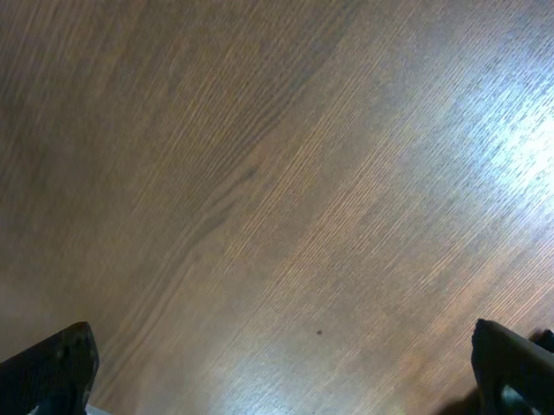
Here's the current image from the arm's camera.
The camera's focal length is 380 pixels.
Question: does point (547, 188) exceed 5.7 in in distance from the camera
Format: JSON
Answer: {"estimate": true}

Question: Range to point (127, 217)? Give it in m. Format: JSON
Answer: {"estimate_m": 0.324}

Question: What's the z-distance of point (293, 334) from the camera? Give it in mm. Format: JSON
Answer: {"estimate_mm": 361}

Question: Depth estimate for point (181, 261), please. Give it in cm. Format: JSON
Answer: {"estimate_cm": 33.7}

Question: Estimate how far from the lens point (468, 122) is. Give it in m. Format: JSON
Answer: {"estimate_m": 0.289}

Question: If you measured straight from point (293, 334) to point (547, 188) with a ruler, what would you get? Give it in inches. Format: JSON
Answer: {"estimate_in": 10.0}

